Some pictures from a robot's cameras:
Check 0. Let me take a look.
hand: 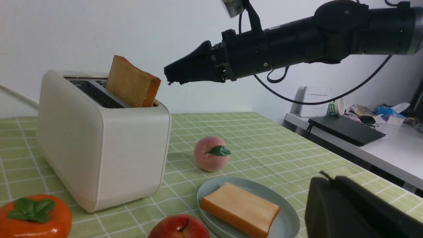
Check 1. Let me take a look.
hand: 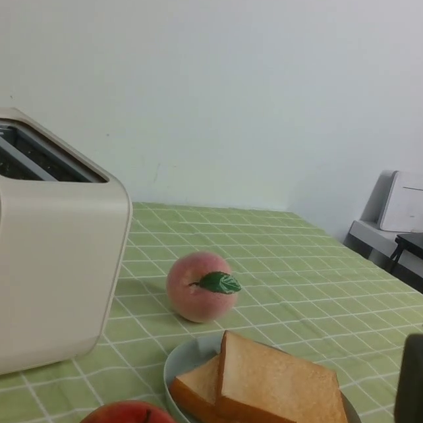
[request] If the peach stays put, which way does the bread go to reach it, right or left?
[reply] Left.
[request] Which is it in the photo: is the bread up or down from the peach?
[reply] Down.
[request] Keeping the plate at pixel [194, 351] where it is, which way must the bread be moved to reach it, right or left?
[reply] Left.
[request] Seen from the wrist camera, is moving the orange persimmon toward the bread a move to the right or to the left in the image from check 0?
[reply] Right.
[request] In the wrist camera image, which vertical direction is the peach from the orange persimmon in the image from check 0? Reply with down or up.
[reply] Up.
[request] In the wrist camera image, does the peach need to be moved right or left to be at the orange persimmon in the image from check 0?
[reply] Left.
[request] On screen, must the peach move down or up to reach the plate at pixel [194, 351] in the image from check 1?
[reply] Down.
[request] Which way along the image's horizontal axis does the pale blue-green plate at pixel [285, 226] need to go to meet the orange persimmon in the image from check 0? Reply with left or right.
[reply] Left.
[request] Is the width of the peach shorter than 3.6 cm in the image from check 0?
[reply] No.
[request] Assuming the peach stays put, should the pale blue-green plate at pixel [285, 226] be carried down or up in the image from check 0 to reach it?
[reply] Up.
